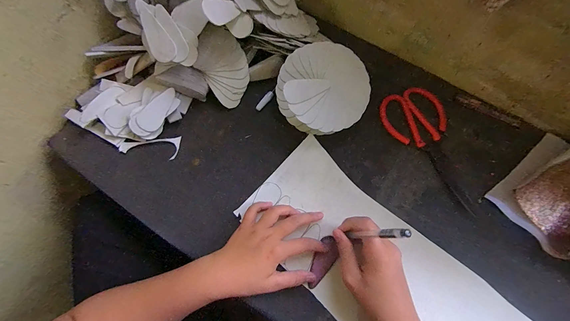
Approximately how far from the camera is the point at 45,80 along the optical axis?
1.150 ft

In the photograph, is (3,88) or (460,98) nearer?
(3,88)

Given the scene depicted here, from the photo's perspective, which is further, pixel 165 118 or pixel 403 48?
pixel 403 48

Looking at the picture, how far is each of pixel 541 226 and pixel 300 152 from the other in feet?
1.124

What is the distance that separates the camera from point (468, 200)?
14.54 inches

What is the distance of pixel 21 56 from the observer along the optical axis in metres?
0.316

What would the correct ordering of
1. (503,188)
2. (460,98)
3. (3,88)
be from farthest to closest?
(460,98)
(503,188)
(3,88)

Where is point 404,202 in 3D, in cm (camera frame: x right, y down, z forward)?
(17.4, 6.1, 37.6)

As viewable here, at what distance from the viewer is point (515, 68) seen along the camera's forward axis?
0.359 metres

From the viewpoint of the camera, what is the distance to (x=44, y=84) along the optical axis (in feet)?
1.160

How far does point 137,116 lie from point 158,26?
0.123 metres

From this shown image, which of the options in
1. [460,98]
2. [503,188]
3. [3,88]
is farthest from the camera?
[460,98]

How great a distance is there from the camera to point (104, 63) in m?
0.394

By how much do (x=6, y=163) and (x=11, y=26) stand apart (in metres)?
0.193

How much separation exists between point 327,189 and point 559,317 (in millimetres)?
335

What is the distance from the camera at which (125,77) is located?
1.289 ft

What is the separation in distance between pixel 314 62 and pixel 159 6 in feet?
0.700

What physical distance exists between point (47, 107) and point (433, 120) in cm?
57.6

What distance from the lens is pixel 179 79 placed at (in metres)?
0.370

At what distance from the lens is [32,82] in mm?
341

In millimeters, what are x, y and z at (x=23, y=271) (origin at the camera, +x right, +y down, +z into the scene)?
(-499, 211, 491)

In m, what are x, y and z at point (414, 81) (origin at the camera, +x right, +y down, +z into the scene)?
(0.215, -0.131, 0.430)

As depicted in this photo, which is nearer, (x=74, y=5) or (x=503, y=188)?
(x=74, y=5)
